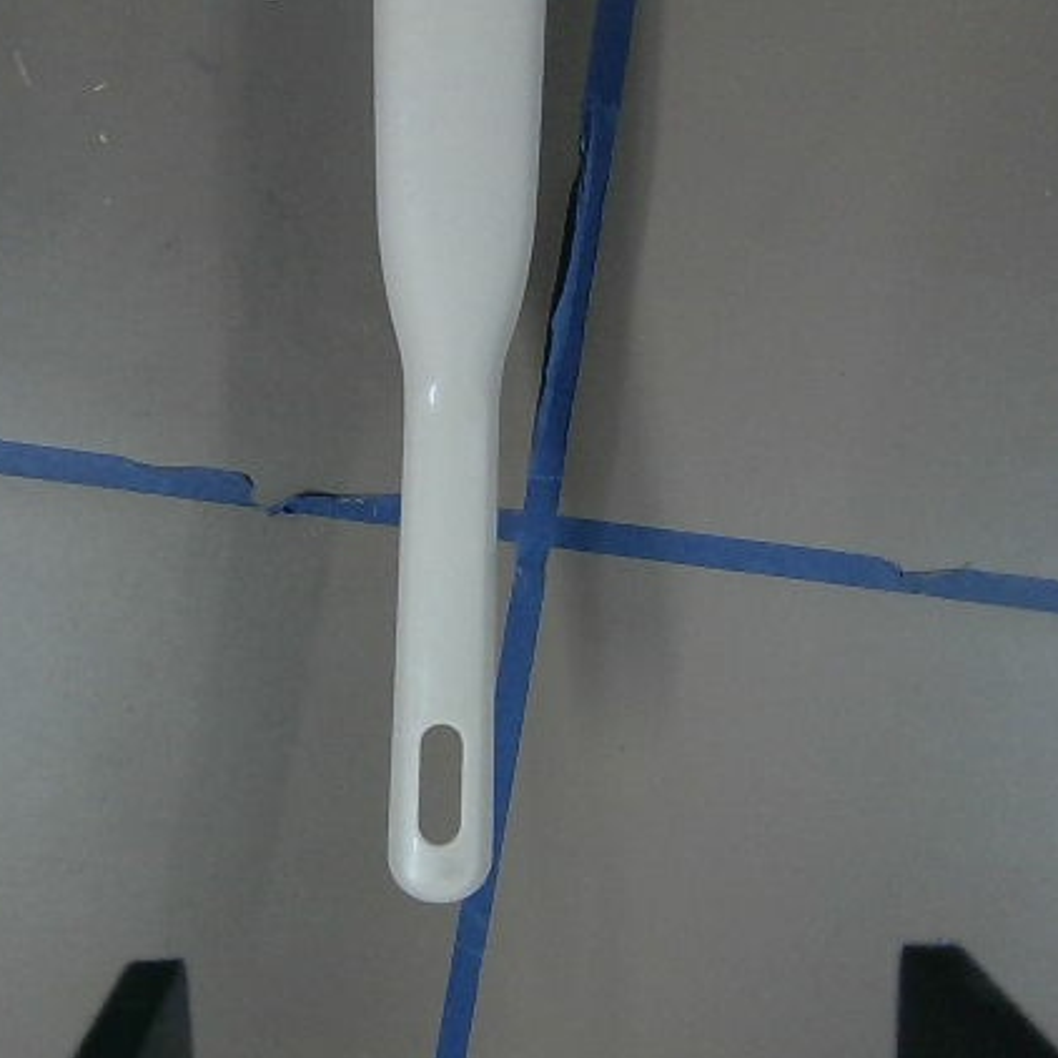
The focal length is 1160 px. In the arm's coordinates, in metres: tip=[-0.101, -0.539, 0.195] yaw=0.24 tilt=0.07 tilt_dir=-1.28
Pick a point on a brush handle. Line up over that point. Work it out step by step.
Brush handle: at (457, 18)
Spot straight below the gripper: (501, 725)
Error right in the picture: about -0.006 m
Error up in the picture: about 0.160 m
Picture right, in the arm's axes = (cos(yaw), sin(yaw)) = (cos(0.24), sin(0.24)) = (0.971, 0.238)
Picture up, in the arm's axes = (-sin(yaw), cos(yaw)) = (-0.238, 0.971)
Move = error right * picture right + error up * picture up = -0.006 * (0.971, 0.238) + 0.160 * (-0.238, 0.971) = (-0.044, 0.154) m
Target = tip + move = (-0.101, -0.539) + (-0.044, 0.154) = (-0.145, -0.385) m
Length of the move = sqrt((-0.044)^2 + 0.154^2) = 0.160 m
Lined up to begin with (within 0.02 m)? 0.160 >= 0.02, so no
